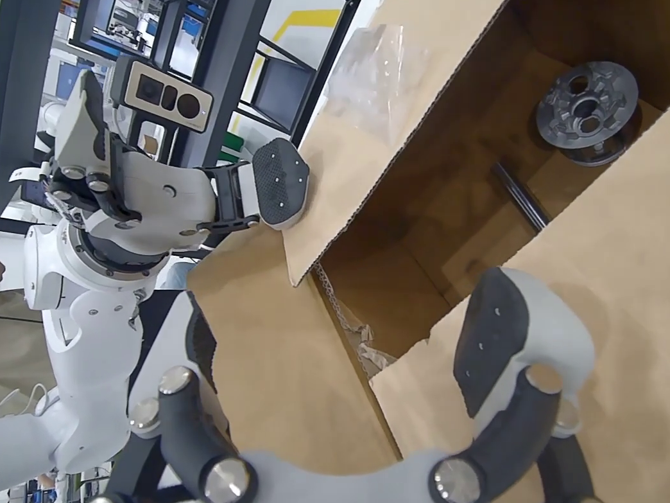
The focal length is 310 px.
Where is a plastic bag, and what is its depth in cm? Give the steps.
Pixel: (377, 74)
Edge pixels: (356, 127), (397, 25)
Span in pixels = √((397 - 356)² + (127 - 25)²) = 110 px
Actual span ≈ 6.2 cm
Distance = focal length · actual span / span in pixels = 310 · 6.2 / 110 = 17.5 cm
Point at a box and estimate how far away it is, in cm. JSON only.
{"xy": [660, 246], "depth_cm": 8.8}
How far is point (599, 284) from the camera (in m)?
0.10
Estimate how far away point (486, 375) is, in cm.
8.8
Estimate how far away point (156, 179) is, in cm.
18.6
